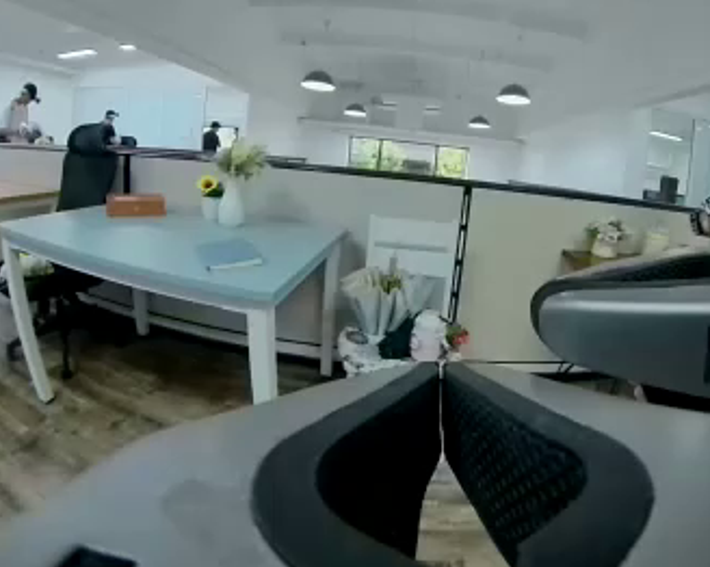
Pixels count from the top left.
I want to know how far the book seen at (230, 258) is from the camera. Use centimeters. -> Approx. 91.8 centimeters.
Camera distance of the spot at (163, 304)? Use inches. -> Approx. 76.1 inches.
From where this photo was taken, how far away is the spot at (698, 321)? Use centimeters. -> Approx. 6.2 centimeters.
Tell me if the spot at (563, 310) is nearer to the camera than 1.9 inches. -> No.
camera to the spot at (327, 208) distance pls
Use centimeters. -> Approx. 149.9 centimeters.
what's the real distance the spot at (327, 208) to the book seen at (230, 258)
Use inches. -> Approx. 26.7 inches.
